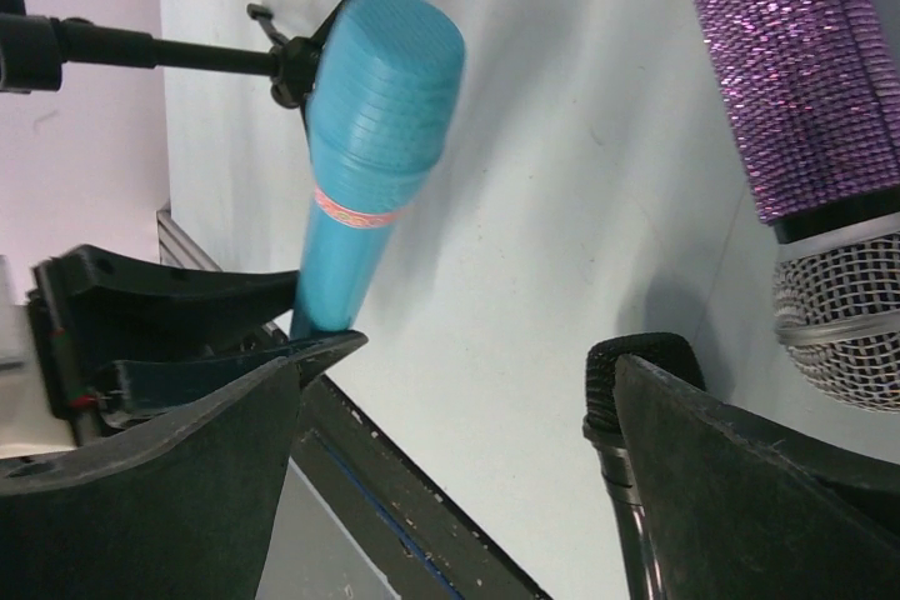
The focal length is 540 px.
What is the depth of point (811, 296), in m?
0.143
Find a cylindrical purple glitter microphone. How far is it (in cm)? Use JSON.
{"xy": [880, 271], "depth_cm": 13.1}
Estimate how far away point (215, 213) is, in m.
0.586
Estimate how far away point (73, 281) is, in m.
0.202
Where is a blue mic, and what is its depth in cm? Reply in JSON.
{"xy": [383, 100], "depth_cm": 14.9}
